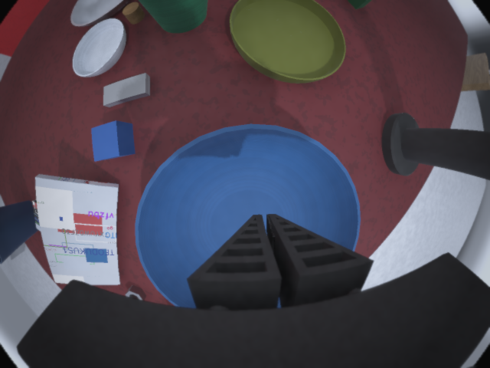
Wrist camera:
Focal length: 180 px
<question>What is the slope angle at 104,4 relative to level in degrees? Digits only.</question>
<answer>0</answer>
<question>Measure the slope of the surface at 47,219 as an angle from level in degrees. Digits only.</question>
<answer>33</answer>
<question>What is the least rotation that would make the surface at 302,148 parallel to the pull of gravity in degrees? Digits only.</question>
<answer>22</answer>
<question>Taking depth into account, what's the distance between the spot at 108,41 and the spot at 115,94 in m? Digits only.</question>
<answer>0.09</answer>
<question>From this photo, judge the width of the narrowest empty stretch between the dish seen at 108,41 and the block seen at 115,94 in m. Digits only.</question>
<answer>0.02</answer>
